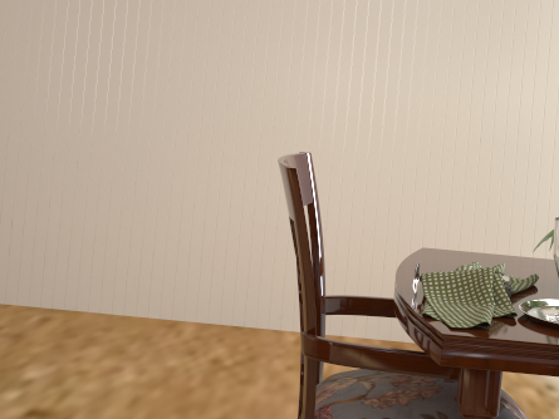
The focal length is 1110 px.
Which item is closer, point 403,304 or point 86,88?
point 403,304

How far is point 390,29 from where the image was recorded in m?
4.57

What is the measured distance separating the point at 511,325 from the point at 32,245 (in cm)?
351

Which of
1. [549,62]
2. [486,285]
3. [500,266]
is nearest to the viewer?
[486,285]

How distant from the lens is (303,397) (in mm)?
1791

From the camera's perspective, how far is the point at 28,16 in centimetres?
470

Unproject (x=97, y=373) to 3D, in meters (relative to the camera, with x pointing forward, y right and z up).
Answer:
(3.95, -0.62, -0.55)

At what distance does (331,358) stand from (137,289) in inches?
124

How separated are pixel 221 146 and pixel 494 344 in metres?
3.27

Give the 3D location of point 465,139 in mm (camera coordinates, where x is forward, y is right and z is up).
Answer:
(4595, 772, 287)

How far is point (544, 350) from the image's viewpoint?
58.7 inches

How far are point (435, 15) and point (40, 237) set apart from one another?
1.91m

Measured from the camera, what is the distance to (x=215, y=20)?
15.2ft

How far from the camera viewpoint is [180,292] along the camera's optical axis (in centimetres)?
478

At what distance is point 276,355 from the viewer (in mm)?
4357

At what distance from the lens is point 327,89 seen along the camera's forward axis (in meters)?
4.62

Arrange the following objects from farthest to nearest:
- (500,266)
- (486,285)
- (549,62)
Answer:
1. (549,62)
2. (500,266)
3. (486,285)

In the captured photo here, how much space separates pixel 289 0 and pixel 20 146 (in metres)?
1.29

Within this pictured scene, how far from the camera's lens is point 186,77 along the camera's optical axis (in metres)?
4.67

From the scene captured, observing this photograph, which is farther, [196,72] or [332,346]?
[196,72]

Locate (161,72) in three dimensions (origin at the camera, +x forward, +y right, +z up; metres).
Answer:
(4.68, -0.50, 0.58)

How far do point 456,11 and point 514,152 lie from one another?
0.63 meters

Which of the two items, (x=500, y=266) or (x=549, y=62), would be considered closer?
(x=500, y=266)
